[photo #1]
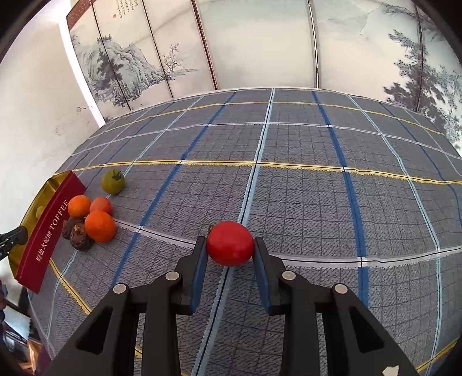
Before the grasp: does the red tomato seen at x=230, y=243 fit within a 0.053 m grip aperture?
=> yep
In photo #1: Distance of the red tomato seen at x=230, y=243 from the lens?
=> approximately 0.104 m
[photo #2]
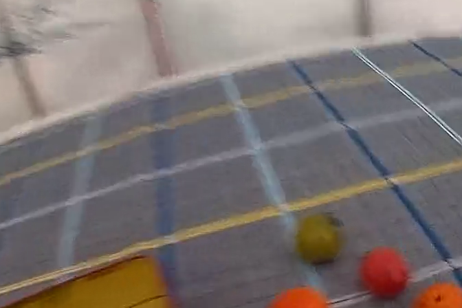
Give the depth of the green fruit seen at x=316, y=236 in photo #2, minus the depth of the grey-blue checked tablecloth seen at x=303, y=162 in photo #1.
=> 0.114 m
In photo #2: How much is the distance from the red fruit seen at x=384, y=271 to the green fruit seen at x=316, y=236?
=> approximately 0.057 m
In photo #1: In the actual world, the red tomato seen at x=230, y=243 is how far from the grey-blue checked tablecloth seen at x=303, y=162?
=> approximately 0.139 m
